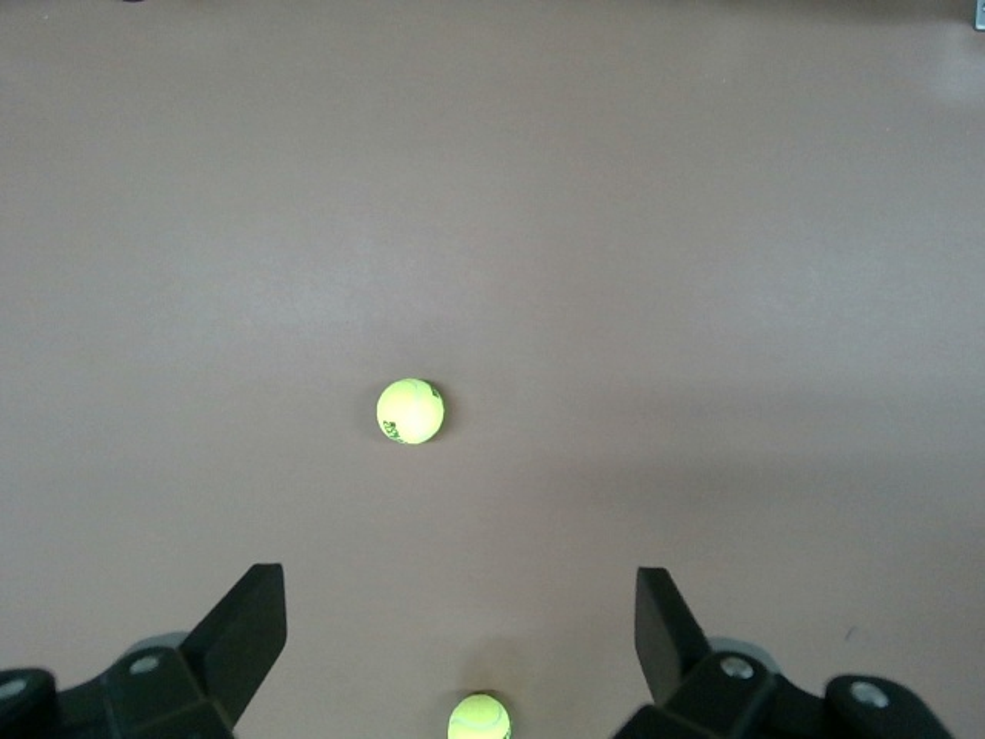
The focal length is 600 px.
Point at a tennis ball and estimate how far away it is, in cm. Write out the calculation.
Position in the image: (411, 407)
Endpoints: (377, 411), (442, 411)
Size in the image = 442 - 377 = 65 px
Physical size ≈ 6.4 cm
Depth = focal length * physical size / size in the image = 600 * 6.4 / 65 = 59.1 cm
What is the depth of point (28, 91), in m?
0.636
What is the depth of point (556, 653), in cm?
66.9
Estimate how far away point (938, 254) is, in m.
0.627
